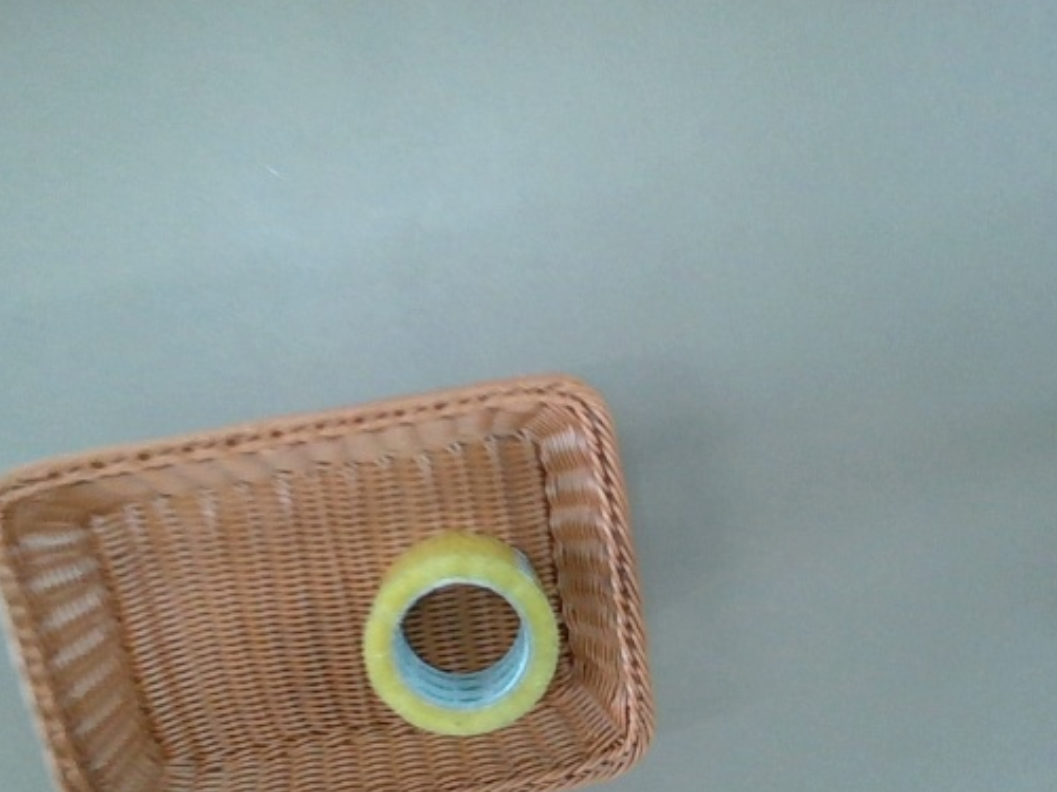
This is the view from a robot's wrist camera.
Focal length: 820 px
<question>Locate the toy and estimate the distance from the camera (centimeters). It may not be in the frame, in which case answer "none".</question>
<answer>none</answer>
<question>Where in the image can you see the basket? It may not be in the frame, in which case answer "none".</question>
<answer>x=288, y=429</answer>
